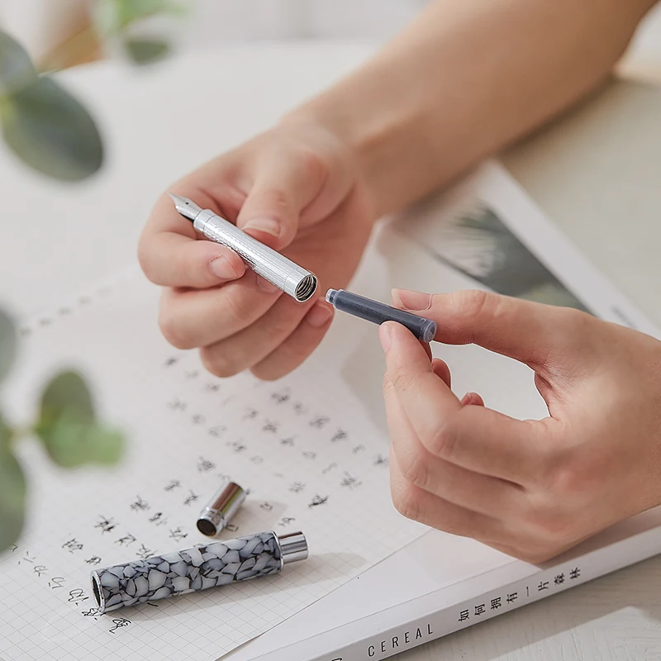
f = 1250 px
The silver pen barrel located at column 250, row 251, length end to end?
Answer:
5.6 cm
